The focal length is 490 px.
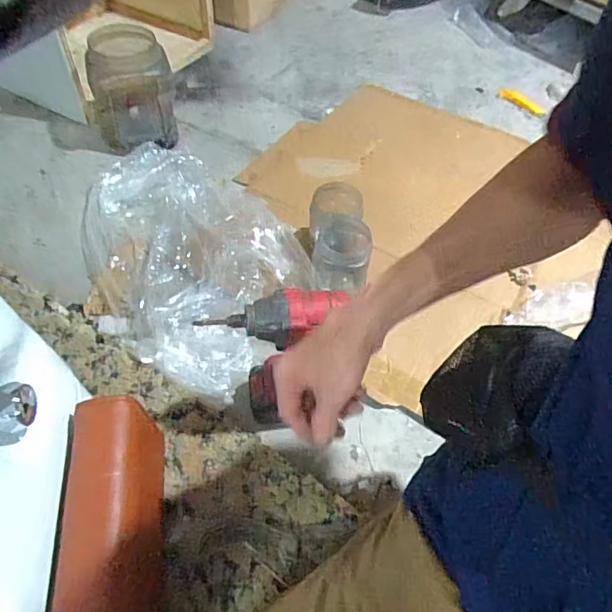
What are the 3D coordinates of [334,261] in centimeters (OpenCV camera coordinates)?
(4.6, -7.2, 78.9)

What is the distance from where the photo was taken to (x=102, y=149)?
112.2 cm

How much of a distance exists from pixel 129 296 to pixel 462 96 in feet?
3.368

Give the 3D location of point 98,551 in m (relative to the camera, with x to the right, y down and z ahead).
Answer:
(-0.194, 0.229, 0.457)

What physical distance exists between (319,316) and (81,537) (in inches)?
12.59

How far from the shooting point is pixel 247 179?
3.543ft

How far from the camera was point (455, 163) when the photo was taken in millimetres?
1147

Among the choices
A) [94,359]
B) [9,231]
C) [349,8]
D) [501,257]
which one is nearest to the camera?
[501,257]

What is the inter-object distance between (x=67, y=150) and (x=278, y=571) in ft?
3.303

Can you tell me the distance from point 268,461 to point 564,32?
1536 millimetres

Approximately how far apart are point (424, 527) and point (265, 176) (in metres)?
0.841

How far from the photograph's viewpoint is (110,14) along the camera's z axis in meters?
1.545

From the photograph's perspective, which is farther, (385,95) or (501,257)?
(385,95)

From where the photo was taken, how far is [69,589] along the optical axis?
432 mm

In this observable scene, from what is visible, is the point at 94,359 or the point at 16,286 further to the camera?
the point at 16,286

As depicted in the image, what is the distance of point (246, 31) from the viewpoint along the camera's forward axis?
4.896ft

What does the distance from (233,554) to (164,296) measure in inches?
16.71

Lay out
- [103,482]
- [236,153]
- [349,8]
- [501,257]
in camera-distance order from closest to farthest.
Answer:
[501,257], [103,482], [236,153], [349,8]

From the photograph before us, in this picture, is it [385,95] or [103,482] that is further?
[385,95]

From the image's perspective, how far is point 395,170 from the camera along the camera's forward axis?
1115mm

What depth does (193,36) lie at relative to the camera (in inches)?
58.44

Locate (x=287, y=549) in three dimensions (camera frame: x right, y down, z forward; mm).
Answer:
(-23, 302, 609)

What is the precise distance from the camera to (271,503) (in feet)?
2.090
